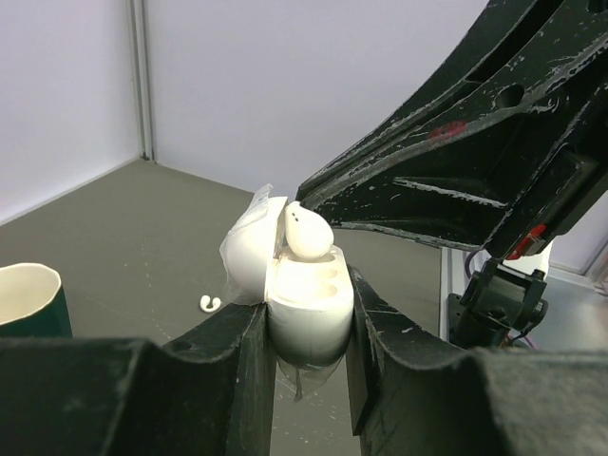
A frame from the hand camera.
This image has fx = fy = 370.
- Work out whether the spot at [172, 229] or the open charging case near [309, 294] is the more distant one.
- the spot at [172, 229]
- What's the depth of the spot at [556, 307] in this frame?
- 64.1 cm
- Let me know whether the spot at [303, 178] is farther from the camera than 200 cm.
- nope
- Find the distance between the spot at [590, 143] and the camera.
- 12.8 cm
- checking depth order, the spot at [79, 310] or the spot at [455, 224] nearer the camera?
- the spot at [455, 224]
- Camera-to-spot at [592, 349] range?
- 56.5 cm
